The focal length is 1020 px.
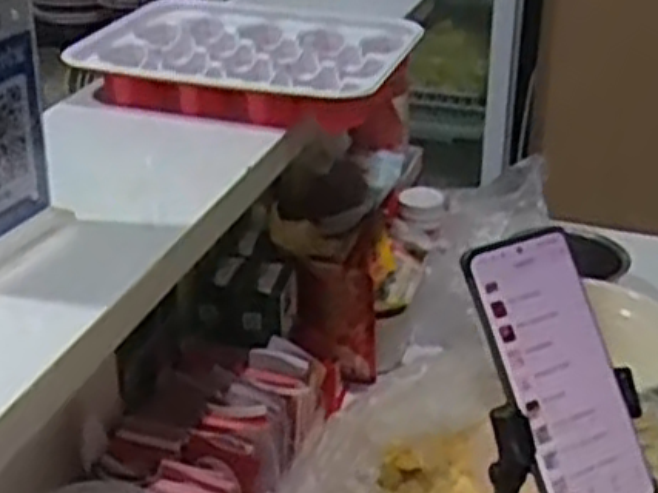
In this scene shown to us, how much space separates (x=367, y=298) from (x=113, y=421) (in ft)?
0.853

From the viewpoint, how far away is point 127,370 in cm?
85.7

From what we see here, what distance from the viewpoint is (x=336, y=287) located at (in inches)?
36.85

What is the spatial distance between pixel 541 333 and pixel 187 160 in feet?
0.939

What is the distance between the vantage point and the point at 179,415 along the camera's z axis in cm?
86.5

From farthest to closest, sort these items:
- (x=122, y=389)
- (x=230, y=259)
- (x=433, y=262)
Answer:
(x=433, y=262), (x=230, y=259), (x=122, y=389)

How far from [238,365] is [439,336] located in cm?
28.2

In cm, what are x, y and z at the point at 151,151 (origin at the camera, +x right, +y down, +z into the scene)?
(-12.9, -6.9, 74.0)

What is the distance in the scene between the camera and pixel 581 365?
1.891 feet

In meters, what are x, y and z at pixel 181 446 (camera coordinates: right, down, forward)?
(-0.114, 0.154, 0.788)

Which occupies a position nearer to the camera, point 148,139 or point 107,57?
point 148,139

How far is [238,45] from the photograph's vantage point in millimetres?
957

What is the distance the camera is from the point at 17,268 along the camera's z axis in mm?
629

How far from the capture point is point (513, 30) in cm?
196.6

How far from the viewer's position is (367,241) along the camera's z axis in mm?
1047

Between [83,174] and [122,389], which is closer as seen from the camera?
[83,174]

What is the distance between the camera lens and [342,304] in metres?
0.948

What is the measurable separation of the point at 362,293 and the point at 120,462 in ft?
0.916

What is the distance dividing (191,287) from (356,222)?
0.228 m

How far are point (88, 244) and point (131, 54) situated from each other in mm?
326

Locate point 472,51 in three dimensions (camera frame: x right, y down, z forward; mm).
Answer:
(287, -391, 2056)

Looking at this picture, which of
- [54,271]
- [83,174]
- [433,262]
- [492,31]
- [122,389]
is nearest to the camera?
[54,271]

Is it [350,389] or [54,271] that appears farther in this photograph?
[350,389]
